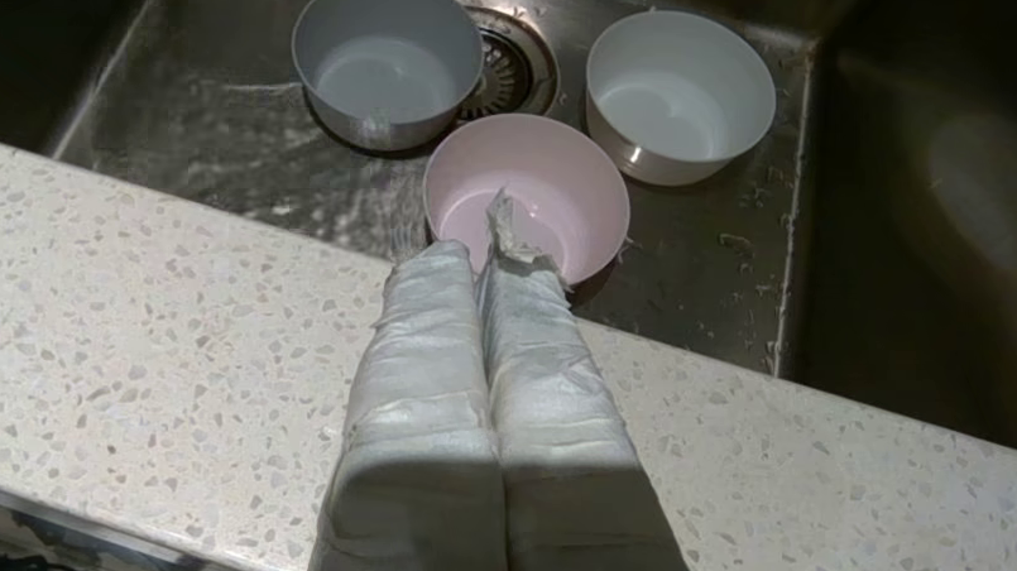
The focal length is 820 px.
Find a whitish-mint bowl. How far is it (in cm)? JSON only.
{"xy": [679, 94], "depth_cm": 56.8}
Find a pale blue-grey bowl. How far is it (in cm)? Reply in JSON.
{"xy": [388, 58], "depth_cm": 57.0}
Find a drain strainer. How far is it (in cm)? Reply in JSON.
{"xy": [511, 72], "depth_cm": 58.1}
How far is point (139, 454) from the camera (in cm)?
20.9
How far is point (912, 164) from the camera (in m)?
0.425
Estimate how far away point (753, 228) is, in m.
0.534
